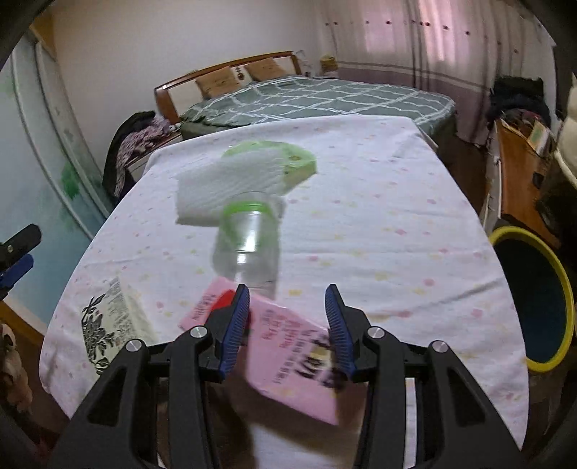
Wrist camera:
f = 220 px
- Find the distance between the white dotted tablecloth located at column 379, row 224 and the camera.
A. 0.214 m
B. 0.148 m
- A
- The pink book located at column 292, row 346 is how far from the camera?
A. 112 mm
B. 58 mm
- A
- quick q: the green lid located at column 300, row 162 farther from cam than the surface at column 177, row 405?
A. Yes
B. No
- A
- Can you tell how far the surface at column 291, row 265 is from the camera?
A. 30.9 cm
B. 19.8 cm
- B
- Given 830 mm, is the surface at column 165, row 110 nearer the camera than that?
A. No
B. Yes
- A
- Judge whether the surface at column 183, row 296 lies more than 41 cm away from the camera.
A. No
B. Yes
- A
